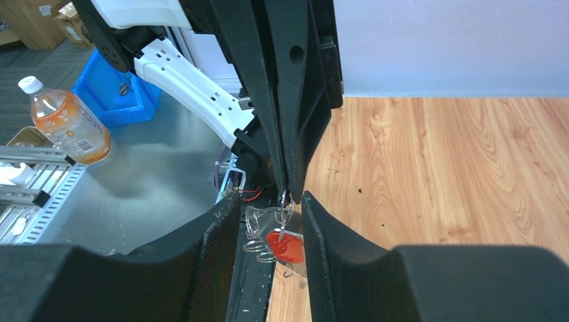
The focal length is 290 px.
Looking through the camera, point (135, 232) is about 53.2 cm away.
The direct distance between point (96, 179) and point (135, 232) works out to 18.8 cm.
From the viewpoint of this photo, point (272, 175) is 51.0 cm away.
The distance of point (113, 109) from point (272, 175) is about 51.6 cm.
